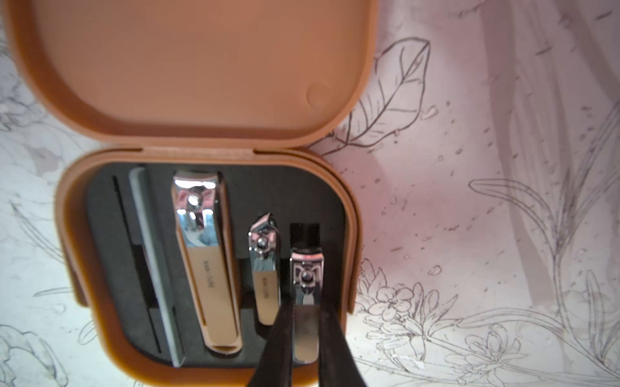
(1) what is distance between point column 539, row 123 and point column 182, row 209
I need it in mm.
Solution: 140
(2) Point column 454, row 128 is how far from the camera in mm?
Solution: 86
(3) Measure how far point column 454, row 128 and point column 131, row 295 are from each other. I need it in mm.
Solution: 149
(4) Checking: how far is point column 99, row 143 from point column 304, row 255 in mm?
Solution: 92
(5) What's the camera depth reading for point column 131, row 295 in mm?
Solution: 93
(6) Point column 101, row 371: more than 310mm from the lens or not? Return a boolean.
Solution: false
